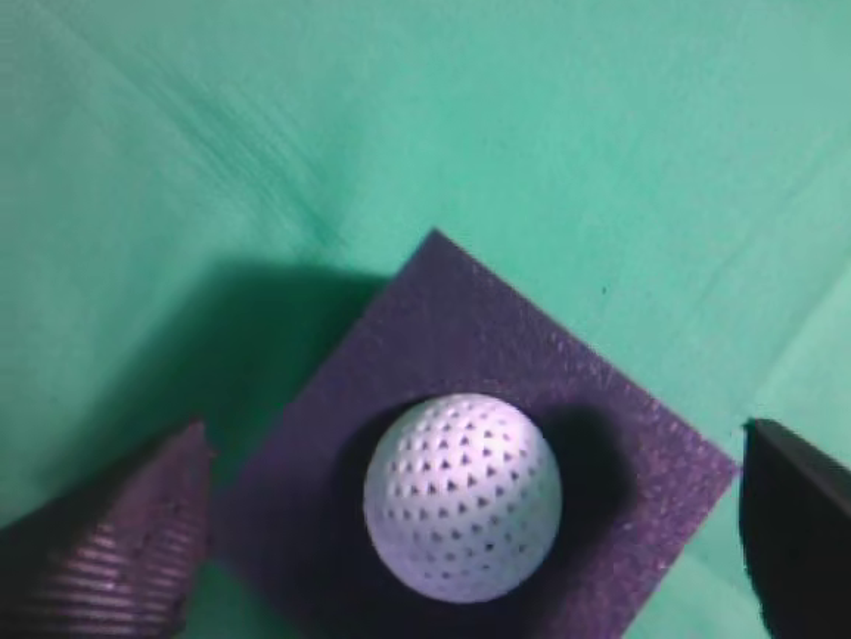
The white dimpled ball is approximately four centimetres in width.
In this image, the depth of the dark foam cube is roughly sixteen centimetres.
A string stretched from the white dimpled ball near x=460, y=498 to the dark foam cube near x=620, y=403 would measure four centimetres.
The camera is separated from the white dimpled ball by fourteen centimetres.
